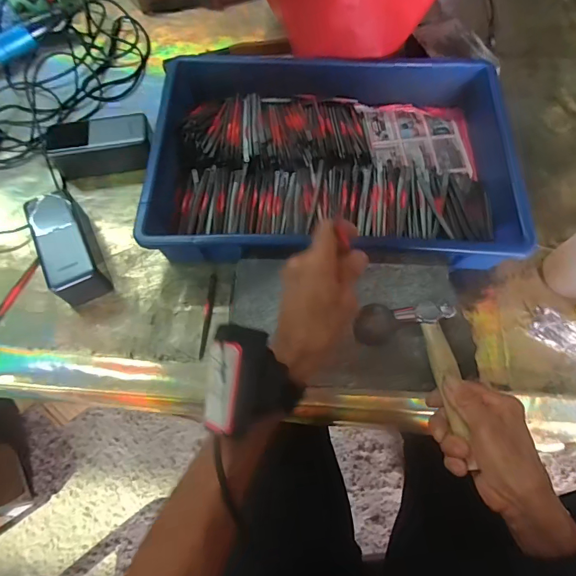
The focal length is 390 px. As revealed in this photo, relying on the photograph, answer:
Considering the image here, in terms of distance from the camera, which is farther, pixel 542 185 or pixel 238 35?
pixel 238 35

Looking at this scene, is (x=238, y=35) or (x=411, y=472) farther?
(x=238, y=35)

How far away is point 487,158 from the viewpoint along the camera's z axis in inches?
18.90

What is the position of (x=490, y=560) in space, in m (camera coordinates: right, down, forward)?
(0.213, 0.286, 0.410)

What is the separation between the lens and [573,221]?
1.647 feet

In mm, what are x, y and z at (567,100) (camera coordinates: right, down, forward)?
(410, -274, 571)

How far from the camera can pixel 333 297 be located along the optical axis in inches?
11.18

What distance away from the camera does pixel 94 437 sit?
0.895m

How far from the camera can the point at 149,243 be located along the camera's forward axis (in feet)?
1.373

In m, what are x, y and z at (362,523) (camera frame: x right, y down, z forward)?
(0.161, 0.507, 0.840)

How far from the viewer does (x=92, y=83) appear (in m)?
0.581

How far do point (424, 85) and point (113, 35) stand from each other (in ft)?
1.597

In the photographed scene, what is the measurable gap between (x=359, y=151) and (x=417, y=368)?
297mm

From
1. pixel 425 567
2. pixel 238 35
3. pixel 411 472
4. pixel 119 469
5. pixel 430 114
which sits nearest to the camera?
pixel 425 567

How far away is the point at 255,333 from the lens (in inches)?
10.00

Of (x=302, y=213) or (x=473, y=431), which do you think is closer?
(x=473, y=431)

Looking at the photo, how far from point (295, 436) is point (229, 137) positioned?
1.292 ft

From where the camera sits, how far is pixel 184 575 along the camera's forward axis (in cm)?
23.2

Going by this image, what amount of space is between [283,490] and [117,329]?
27.2cm

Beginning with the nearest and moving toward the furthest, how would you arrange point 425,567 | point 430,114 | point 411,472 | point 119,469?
point 425,567 < point 411,472 < point 430,114 < point 119,469

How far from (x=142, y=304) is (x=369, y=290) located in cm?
26.3

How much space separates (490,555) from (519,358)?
0.212 meters

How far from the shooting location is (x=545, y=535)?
270 mm
